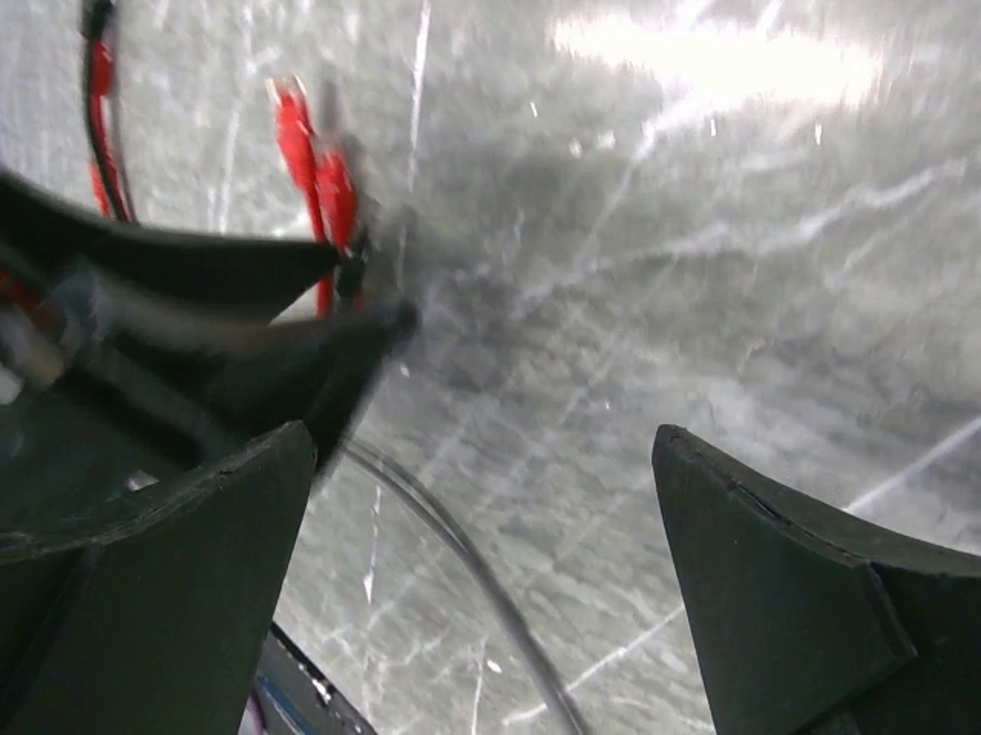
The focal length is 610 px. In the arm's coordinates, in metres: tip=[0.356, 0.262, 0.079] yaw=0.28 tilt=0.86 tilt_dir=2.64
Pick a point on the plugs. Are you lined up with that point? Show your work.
Plugs: at (330, 190)
Spot straight below the gripper: (610, 375)
Gap right in the image ~ -0.121 m
Gap up in the image ~ 0.056 m
Image right, in the arm's axes = (cos(yaw), sin(yaw)) = (cos(0.28), sin(0.28)) = (0.961, 0.276)
Image up, in the arm's axes = (-sin(yaw), cos(yaw)) = (-0.276, 0.961)
Move = gap right * image right + gap up * image up = -0.121 * (0.961, 0.276) + 0.056 * (-0.276, 0.961) = (-0.132, 0.020) m
Goal = tip + move = (0.356, 0.262) + (-0.132, 0.020) = (0.224, 0.282) m
Distance to move = sqrt((-0.132)**2 + 0.020**2) = 0.134 m
Lined up (within 0.02 m)? 0.134 >= 0.02, so no
